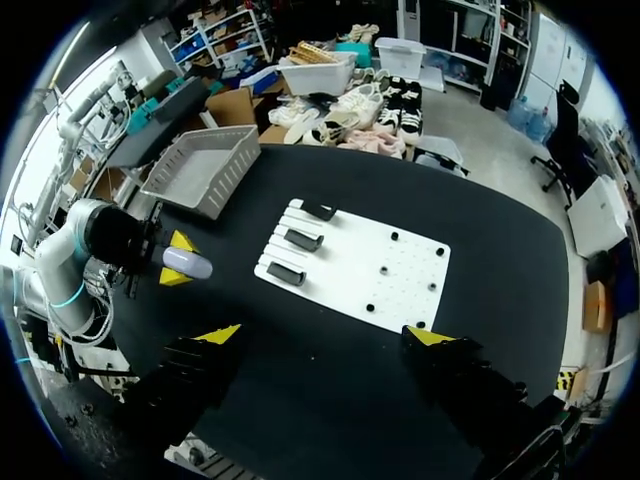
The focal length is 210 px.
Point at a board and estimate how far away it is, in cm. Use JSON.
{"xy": [345, 264], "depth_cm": 32.6}
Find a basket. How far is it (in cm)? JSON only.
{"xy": [201, 170], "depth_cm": 50.8}
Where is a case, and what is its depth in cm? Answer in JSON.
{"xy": [187, 264], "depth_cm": 17.0}
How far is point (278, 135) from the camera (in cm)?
86.9
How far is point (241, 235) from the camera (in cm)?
39.0
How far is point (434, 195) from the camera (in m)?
0.36
